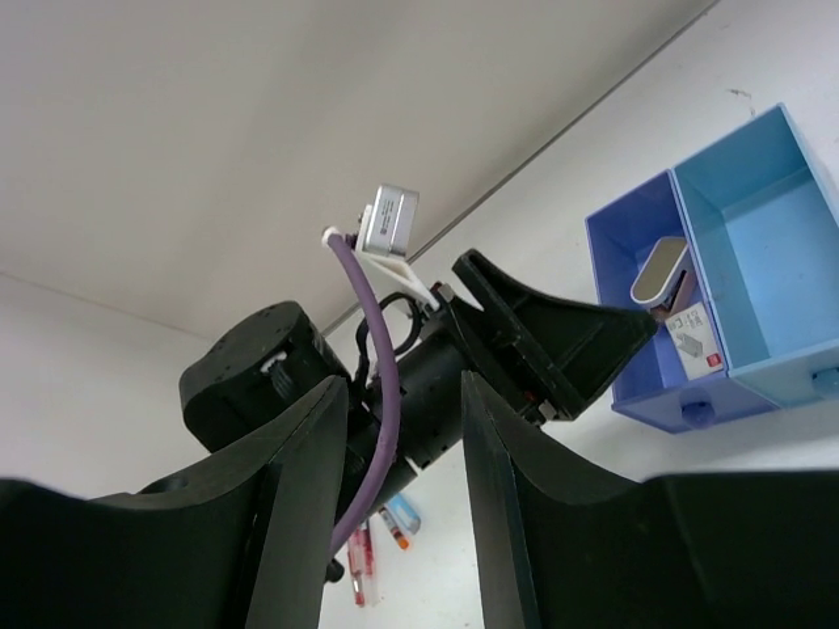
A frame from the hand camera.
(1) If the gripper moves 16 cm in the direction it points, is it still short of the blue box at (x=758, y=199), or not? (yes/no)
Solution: Yes
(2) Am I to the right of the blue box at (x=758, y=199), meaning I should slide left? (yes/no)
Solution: No
